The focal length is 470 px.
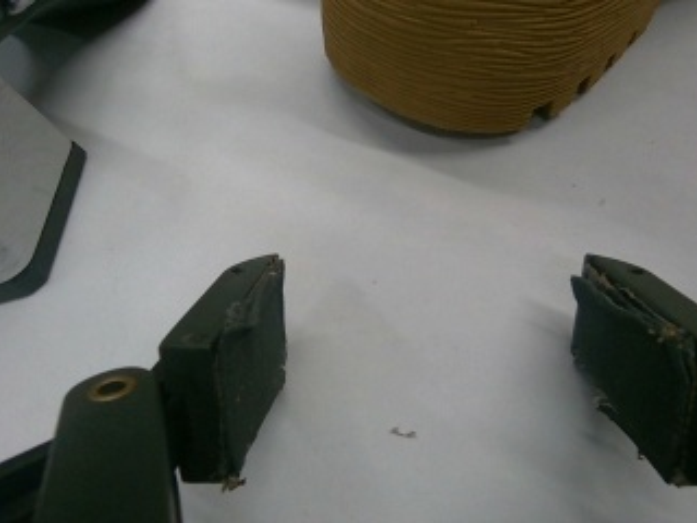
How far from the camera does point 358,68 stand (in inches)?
5.38

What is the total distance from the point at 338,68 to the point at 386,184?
0.041 m

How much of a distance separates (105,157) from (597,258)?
13.8 centimetres

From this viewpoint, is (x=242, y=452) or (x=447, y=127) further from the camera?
(x=447, y=127)

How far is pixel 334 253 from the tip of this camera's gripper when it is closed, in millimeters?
27

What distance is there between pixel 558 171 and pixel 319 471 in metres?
0.102

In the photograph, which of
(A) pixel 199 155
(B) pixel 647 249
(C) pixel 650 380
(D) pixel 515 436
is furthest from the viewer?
(A) pixel 199 155

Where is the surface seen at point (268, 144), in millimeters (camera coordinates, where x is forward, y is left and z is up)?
(145, 24, 35)

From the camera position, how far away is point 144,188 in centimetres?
14.0

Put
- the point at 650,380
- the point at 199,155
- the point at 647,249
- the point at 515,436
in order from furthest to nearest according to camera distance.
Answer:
the point at 199,155 → the point at 647,249 → the point at 515,436 → the point at 650,380

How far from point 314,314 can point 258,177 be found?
48 mm

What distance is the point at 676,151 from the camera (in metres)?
0.133

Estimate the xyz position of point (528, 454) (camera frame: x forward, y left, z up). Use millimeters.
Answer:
(92, -36, -39)

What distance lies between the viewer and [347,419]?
0.326ft

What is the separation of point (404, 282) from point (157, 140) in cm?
9.0

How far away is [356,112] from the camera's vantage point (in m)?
0.151

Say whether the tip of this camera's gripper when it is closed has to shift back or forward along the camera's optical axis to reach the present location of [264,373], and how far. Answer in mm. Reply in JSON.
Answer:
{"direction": "back", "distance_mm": 30}

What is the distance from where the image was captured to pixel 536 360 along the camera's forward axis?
10.2cm

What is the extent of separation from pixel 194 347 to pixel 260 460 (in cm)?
4.4

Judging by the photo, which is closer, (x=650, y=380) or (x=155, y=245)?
(x=650, y=380)

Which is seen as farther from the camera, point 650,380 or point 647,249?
point 647,249

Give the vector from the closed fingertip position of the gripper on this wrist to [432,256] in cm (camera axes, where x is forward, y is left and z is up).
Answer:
(0.8, -0.3, 1.0)

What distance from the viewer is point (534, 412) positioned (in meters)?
0.097

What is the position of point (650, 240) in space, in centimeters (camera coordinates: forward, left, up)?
(11.7, -7.9, 0.5)

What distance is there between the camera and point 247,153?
14.4 centimetres

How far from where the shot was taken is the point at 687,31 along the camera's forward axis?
16.4 centimetres

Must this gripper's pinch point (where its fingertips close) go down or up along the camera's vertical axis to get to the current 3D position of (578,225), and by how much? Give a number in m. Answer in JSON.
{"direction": "up", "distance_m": 0.018}
